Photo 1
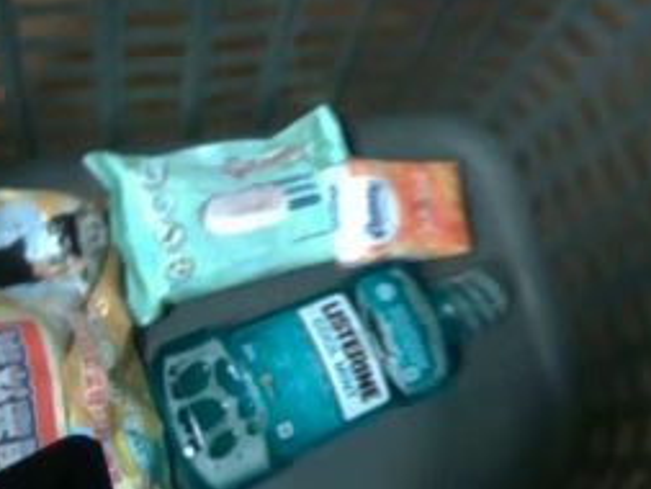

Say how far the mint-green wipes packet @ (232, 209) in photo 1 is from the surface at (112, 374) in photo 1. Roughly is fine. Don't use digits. Four inches.
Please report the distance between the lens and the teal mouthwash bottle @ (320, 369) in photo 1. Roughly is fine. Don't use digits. Sixteen inches.
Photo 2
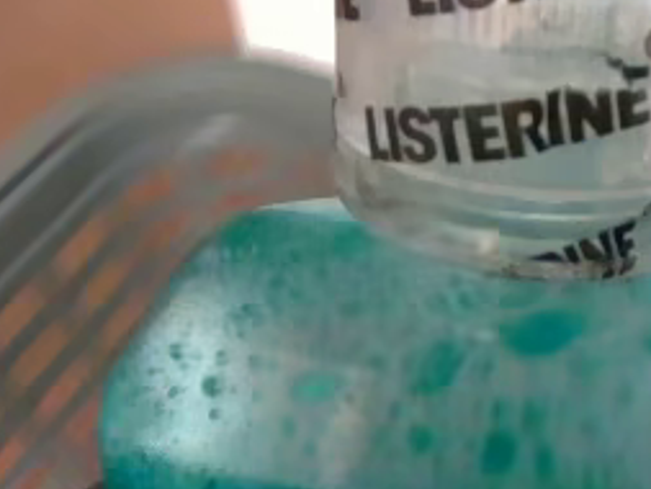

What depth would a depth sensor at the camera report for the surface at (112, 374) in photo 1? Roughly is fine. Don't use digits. Sixteen inches.
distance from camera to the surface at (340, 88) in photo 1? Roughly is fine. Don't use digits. Seventeen inches.
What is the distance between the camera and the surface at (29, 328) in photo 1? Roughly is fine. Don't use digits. Fifteen inches.
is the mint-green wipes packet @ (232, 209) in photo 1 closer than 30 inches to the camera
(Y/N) Y.
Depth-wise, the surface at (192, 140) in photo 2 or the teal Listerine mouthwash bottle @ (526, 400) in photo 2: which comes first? The teal Listerine mouthwash bottle @ (526, 400) in photo 2.
